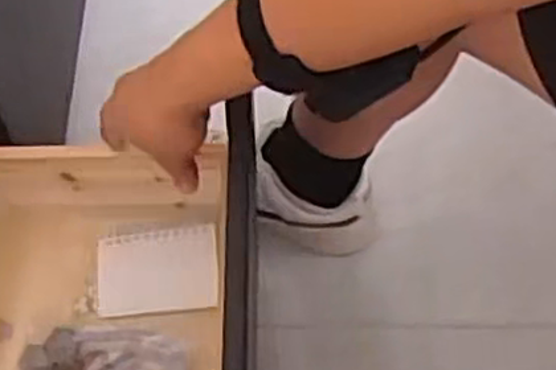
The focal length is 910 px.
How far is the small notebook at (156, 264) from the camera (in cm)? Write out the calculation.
Endpoints: (95, 270), (219, 270)
Actual size: about 10.6 cm
Apparent size = 219 - 95 = 124 px
Distance from the camera = focal length * actual size / apparent size = 910 * 10.6 / 124 = 77.8 cm
